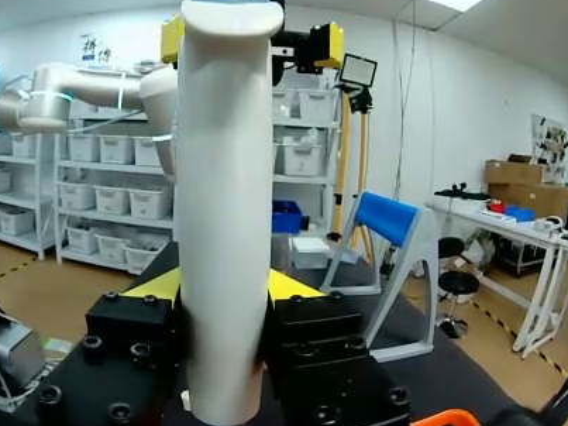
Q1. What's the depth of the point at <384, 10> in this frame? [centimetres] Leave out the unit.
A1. 239.5

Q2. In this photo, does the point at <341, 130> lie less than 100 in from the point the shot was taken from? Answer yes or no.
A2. Yes.

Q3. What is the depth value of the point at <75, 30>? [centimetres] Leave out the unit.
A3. 217.9

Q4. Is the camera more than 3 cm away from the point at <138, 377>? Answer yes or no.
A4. Yes.

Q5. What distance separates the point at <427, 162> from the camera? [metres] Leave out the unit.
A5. 2.907

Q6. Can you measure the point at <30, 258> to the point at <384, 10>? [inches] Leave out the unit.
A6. 168.5

